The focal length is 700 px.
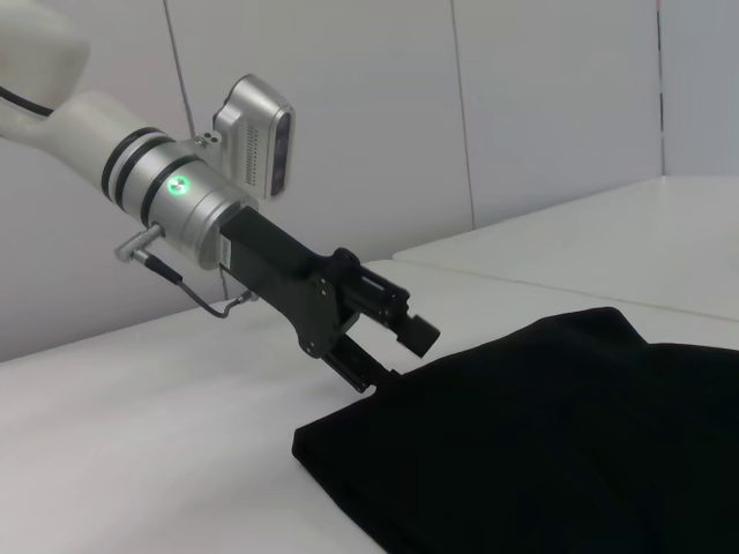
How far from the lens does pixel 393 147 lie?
3.167ft

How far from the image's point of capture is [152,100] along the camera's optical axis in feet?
2.65

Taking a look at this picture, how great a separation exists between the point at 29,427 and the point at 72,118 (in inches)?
9.31

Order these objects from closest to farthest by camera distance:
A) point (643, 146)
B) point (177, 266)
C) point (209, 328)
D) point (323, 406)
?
point (323, 406) < point (209, 328) < point (177, 266) < point (643, 146)

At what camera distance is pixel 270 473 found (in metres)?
0.40

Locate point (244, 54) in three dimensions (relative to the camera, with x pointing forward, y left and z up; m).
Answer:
(0.849, 0.160, 0.270)

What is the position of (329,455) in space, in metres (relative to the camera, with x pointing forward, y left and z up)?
(0.404, 0.027, -0.102)

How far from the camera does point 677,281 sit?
64.4 centimetres

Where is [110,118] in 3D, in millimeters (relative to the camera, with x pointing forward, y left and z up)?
(455, 172, 104)

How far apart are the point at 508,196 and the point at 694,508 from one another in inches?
31.44

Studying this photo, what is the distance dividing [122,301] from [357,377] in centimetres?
46.0

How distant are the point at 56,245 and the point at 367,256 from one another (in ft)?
1.29

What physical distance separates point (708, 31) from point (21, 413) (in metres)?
1.05

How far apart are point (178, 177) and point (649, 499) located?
32.3cm

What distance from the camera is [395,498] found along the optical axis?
13.81 inches

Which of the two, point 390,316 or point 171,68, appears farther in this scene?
point 171,68

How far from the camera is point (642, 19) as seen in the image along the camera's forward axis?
1.12 metres

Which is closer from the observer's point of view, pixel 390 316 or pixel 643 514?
pixel 643 514

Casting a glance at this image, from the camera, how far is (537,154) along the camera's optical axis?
3.555 feet

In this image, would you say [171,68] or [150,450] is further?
[171,68]

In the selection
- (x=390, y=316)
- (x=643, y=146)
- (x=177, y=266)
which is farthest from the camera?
(x=643, y=146)

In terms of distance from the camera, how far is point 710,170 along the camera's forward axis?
113.4cm

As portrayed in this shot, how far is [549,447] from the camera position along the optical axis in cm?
38.1
